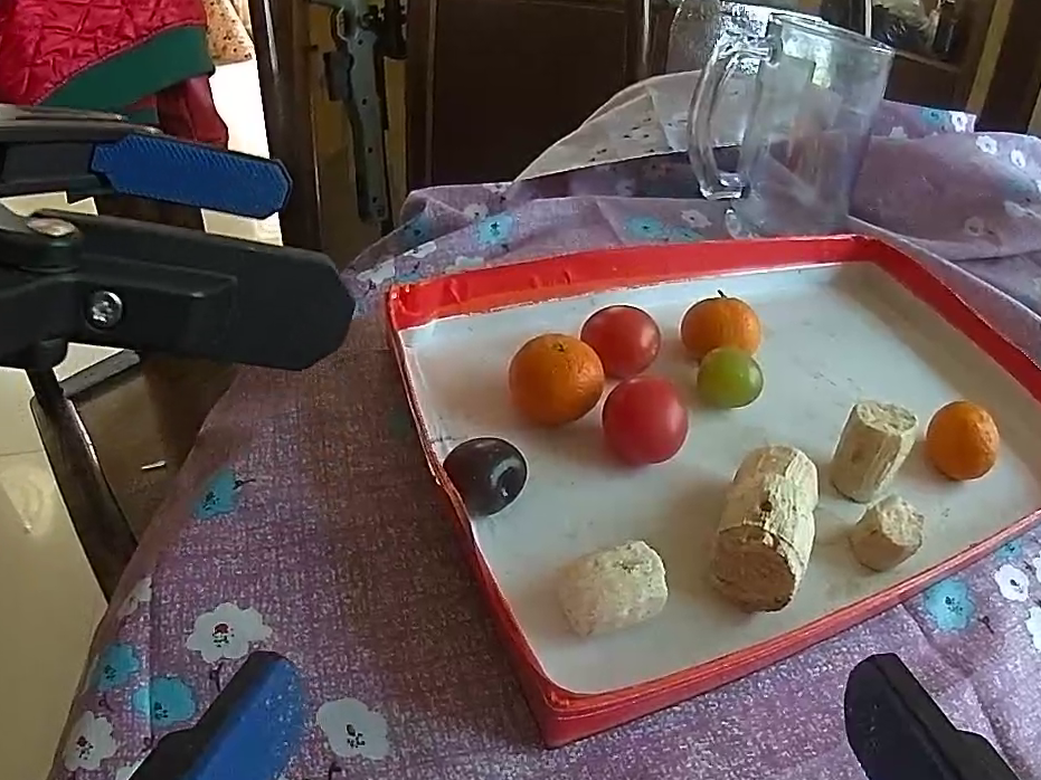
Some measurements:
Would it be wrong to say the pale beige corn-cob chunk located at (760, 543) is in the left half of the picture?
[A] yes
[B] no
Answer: [A] yes
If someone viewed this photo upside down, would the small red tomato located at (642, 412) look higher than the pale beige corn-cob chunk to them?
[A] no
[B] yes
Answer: [A] no
